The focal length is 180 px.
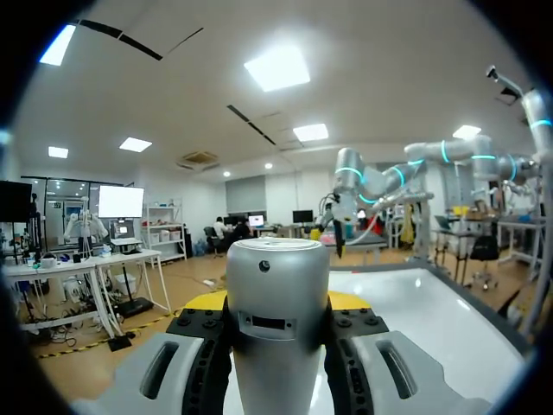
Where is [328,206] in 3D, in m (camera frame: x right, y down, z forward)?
(0.158, -0.025, 0.591)

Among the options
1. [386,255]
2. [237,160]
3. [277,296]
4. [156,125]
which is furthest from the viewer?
[237,160]

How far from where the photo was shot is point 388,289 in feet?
1.693

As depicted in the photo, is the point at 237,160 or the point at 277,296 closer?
the point at 277,296

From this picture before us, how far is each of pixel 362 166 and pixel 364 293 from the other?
45.4 cm

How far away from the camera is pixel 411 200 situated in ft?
5.740

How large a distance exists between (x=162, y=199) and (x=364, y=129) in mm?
5093

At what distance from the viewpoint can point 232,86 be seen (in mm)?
1791

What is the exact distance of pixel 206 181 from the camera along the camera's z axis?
5555 millimetres

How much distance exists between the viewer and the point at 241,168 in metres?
4.957

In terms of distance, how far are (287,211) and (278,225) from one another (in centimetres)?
49.1

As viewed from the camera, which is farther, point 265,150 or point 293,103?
point 265,150

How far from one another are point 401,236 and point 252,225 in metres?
4.076

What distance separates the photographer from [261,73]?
152.0 cm

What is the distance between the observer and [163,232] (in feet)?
12.921

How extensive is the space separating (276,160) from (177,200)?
2.986 metres

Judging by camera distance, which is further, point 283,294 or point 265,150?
point 265,150

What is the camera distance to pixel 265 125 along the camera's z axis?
293.6cm

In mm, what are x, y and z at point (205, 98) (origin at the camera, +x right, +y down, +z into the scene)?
(-1013, -1540, 1949)

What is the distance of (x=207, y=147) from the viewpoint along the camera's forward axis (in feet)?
11.482

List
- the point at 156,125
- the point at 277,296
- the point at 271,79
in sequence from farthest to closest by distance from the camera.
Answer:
1. the point at 156,125
2. the point at 271,79
3. the point at 277,296

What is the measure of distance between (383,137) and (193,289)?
4629 mm

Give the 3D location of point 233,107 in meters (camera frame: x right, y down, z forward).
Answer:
(-0.684, -1.543, 2.276)
